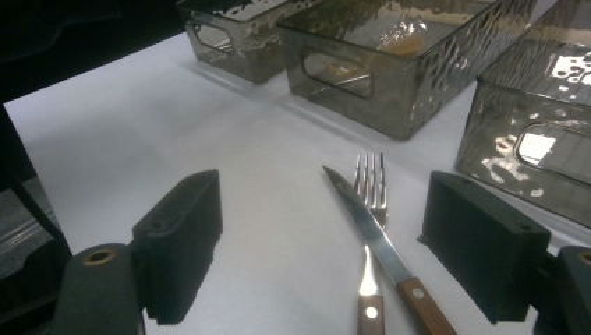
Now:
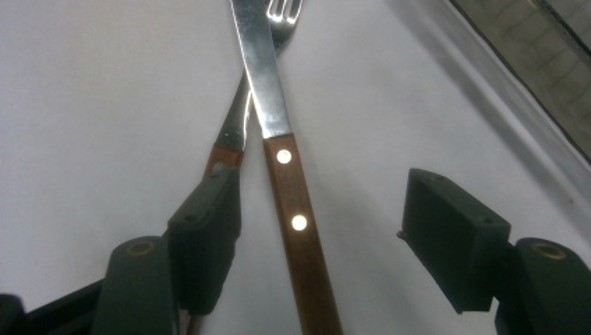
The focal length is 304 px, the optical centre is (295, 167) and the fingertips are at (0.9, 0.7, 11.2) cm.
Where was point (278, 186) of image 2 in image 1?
[422, 316]
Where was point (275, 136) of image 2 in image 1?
[404, 280]
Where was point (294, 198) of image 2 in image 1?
[438, 322]
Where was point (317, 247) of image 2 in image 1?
out of view
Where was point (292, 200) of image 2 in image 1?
[437, 324]
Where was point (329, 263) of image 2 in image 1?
out of view
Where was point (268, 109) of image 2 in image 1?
[391, 265]
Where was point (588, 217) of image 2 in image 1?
out of view
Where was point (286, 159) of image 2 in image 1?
[420, 295]
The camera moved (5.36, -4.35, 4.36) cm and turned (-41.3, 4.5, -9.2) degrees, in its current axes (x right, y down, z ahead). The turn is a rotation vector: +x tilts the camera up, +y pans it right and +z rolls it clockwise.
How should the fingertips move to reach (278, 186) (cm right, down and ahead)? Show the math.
Same point in image 1: (422, 316)
Lens distortion: small
With the camera's turn undone = (422, 316) rotated by (41.3, -4.5, 9.2) degrees = (379, 99)
Disparity in x = 379 - 278 = 101 px
Pixels from centre = 379 - 295 = 84 px
Depth = (focal length · move right - pixels from centre · move ahead) / disparity = (304 · 5.36 - 84 · 4.36) / 101 = (1629.44 - 366.24) / 101 = 1263.2 / 101 = 12.5 cm
Right of the camera = (x - centre x) · depth / focal length = (278 - 295) · 12.5 / 304 = -0.7 cm
Down from the camera = (y - centre y) · depth / focal length = (186 - 167) · 12.5 / 304 = 0.8 cm
Offset = (right, down, depth) - fingertips = (-0.7, 0.8, 12.5) - (0.9, 0.7, 11.2) = (-1.6, 0.1, 1.3) cm
Between the fingers? maybe
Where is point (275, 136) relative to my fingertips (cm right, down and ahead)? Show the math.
Same point in image 1: (404, 280)
Lens distortion: small
With the camera's turn undone = (404, 280) rotated by (41.3, -4.5, 9.2) degrees = (375, 66)
Disparity in x = 375 - 275 = 100 px
Pixels from centre = 375 - 295 = 80 px
Depth = (focal length · move right - pixels from centre · move ahead) / disparity = (304 · 5.36 - 80 · 4.36) / 100 = (1629.44 - 348.8) / 100 = 1280.64 / 100 = 12.8 cm
Right of the camera = (x - centre x) · depth / focal length = (275 - 295) · 12.8 / 304 = -0.8 cm
Down from the camera = (y - centre y) · depth / focal length = (136 - 167) · 12.8 / 304 = -1.3 cm
Offset = (right, down, depth) - fingertips = (-0.8, -1.3, 12.8) - (0.9, 0.7, 11.2) = (-1.7, -2.0, 1.6) cm
Between the fingers? no
